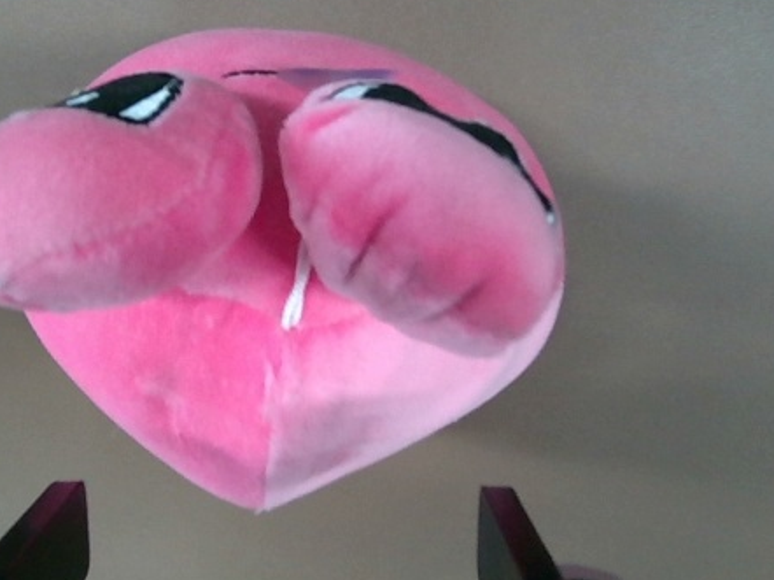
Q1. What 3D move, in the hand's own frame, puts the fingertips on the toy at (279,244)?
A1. left: 0.001 meters, up: 0.065 meters, back: 0.020 meters

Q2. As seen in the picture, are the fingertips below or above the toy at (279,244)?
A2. below

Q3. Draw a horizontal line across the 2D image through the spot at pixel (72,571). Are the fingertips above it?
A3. yes

